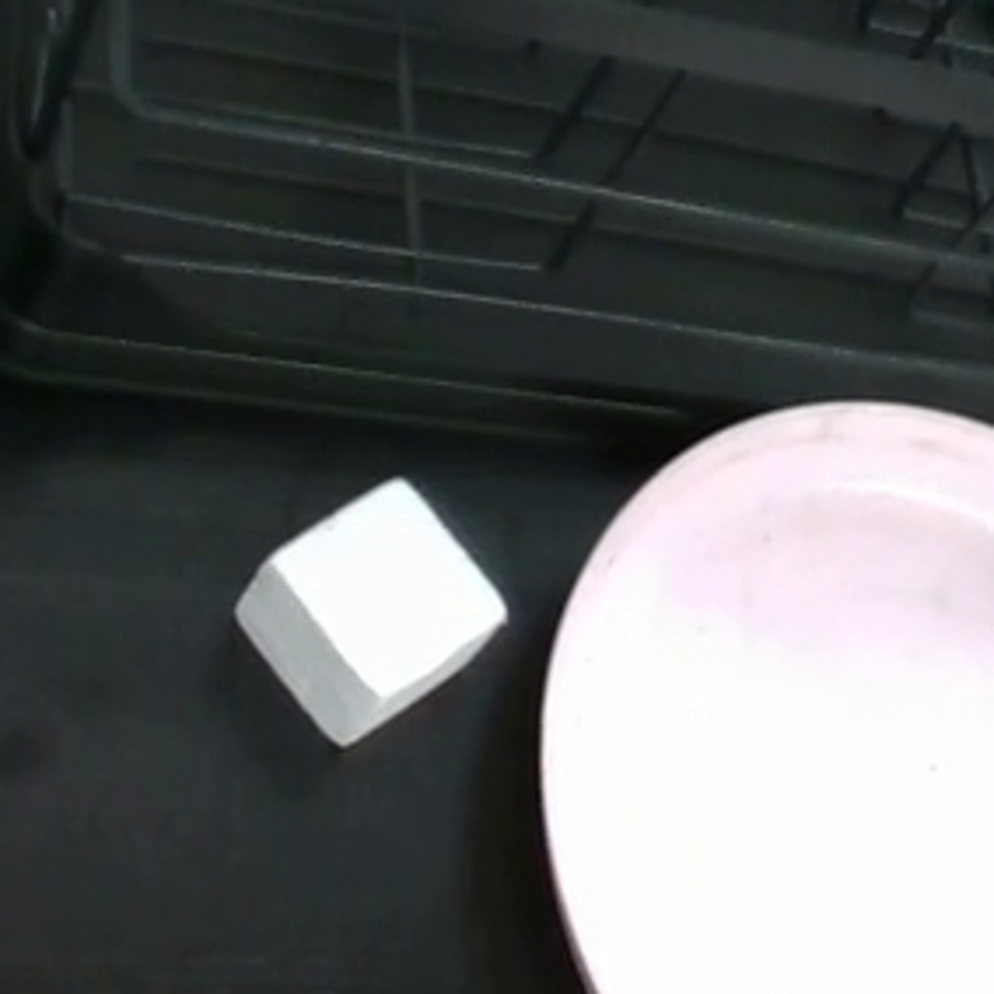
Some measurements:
**Question:** would the white cube located at (362, 610) be more than 0.03 m across
(yes/no)
**Answer:** yes

**Question:** Give the depth of the rack relative to the camera. Roughly is fine.
**Answer:** Approximately 0.51 m.

**Question:** Estimate how far from the lens the white cube located at (362, 610) is. Roughly is fine.
**Answer:** That's 0.40 m.

**Question:** How far does the plate located at (939, 796) lie from the point of view of this shot? Roughly is fine.
**Answer:** Approximately 0.46 m.

